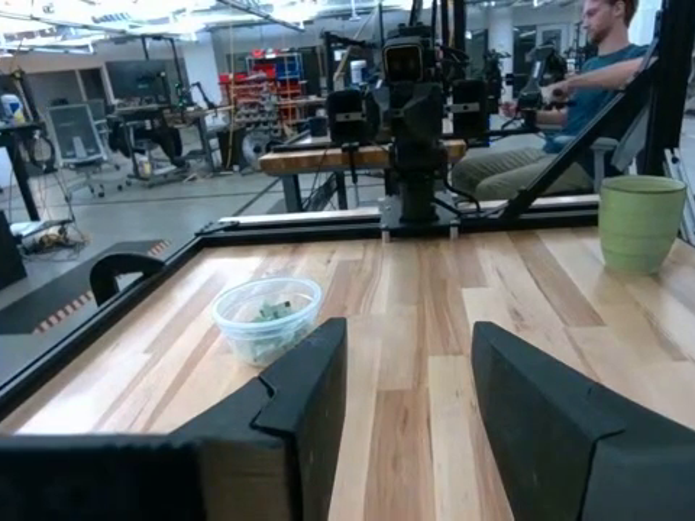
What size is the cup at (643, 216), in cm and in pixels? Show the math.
Physical size: about 11.8 cm
Edge pixels: (643, 177), (643, 272)
Size in pixels = 272 - 177 = 95 px
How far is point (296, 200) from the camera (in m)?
1.726
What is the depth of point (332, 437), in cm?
8.5
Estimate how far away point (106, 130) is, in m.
4.645
